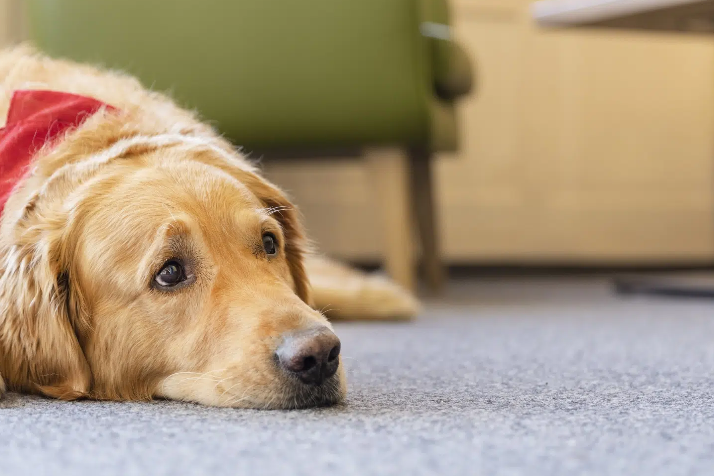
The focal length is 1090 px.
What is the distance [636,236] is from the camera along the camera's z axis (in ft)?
19.5

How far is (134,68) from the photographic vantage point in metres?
3.43

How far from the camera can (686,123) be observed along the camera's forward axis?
6012 mm

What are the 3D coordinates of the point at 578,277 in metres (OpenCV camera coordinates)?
(1.12, 0.20, 5.58)

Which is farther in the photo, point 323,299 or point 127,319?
point 323,299

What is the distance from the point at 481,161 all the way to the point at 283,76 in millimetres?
2256

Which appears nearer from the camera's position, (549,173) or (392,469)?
(392,469)

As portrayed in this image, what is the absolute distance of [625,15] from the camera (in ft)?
12.9

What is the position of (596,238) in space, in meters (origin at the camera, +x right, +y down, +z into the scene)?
(1.26, 0.00, 5.85)

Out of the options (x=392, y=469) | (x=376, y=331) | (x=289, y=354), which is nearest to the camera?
(x=392, y=469)

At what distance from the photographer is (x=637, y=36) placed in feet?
19.2

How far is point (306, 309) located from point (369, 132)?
6.46 feet

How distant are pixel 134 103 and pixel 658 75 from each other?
451 cm

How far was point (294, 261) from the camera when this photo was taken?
6.10 feet

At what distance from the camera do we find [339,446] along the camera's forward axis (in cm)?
123

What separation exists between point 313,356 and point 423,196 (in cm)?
293

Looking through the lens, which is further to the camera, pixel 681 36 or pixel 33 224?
pixel 681 36

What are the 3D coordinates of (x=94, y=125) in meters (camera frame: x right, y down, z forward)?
(-0.43, -0.18, 1.78)

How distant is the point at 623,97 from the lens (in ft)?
19.2

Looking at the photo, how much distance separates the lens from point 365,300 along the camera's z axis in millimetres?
2983

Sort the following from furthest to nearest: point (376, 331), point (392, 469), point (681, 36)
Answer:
point (681, 36) > point (376, 331) > point (392, 469)

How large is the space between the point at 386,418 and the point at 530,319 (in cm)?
180

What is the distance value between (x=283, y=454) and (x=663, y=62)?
5.20 metres
